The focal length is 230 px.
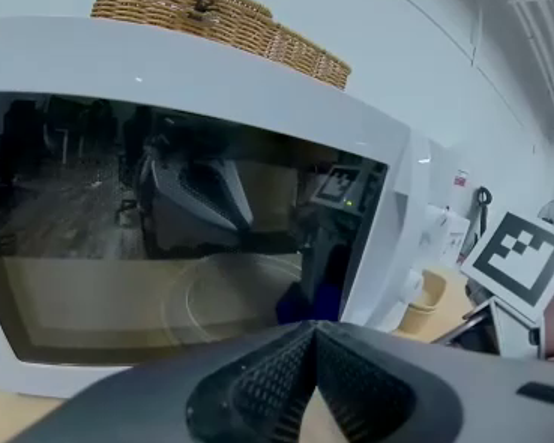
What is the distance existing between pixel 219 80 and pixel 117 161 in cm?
6.3

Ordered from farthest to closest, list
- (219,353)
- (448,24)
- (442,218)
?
(448,24), (442,218), (219,353)

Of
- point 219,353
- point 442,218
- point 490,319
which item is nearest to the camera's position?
point 219,353

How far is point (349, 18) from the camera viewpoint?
91.5 centimetres

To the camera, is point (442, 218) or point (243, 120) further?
point (442, 218)

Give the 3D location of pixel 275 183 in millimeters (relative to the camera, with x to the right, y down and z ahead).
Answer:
(-1, -22, 135)

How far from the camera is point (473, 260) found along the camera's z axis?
0.396 feet

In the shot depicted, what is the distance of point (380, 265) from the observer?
7.40 inches

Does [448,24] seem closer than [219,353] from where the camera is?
No

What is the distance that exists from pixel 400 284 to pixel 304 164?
0.150 meters

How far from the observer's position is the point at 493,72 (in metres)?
1.361

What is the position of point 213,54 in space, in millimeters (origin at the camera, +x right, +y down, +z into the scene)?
(-33, -79, 94)

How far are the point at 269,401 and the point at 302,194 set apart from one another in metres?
0.112

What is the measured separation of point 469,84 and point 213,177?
2.296m

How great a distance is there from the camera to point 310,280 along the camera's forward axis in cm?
17.7

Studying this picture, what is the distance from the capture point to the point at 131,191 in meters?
0.107

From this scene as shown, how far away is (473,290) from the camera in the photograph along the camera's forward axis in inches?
5.53

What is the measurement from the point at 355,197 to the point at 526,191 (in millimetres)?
4336

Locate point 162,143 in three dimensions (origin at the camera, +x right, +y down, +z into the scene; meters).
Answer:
(-0.056, -0.037, 0.104)

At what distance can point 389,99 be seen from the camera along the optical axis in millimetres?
1132

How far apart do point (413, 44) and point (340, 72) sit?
1468mm

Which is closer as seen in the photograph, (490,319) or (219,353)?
(219,353)

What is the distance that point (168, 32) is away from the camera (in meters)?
0.083
